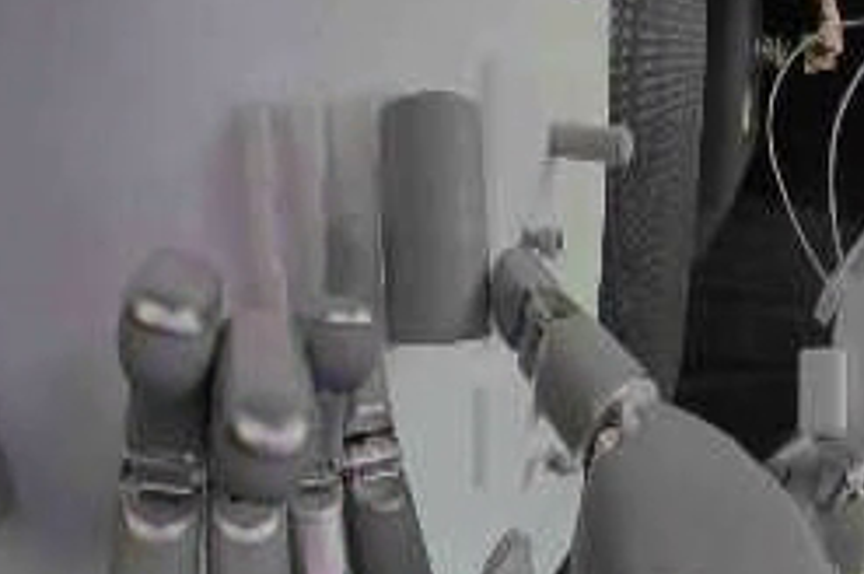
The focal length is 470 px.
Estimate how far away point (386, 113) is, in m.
0.14
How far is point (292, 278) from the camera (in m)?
0.13
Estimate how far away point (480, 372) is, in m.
0.23
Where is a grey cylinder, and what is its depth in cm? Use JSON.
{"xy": [432, 215], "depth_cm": 13.8}
